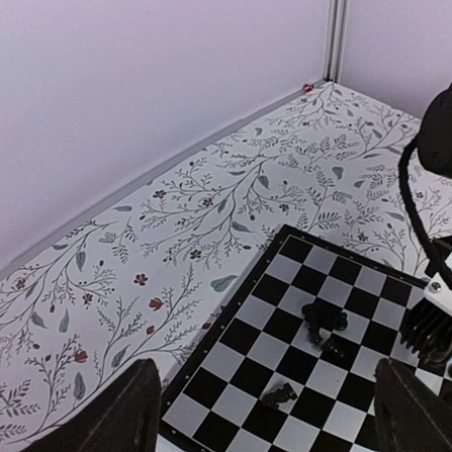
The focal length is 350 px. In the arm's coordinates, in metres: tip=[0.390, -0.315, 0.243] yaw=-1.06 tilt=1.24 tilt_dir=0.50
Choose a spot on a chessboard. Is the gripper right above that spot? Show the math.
Chessboard: pixel (259, 388)
Going straight down, the gripper lands at: (260, 449)
Gap right in the picture ≈ -0.002 m
Gap up in the picture ≈ 0.056 m
Picture right, in the arm's axes = (cos(yaw), sin(yaw)) = (cos(-1.06), sin(-1.06)) = (0.489, -0.872)
Picture up, in the arm's axes = (-sin(yaw), cos(yaw)) = (0.872, 0.489)
Move = gap right × picture right + gap up × picture up = -0.002 × (0.489, -0.872) + 0.056 × (0.872, 0.489) = (0.048, 0.029) m
Target = tip + move = (0.390, -0.315) + (0.048, 0.029) = (0.438, -0.286) m
Distance to move = √(0.048² + 0.029²) = 0.056 m
Lined up (within 0.02 m)? 0.056 ≥ 0.02, so no
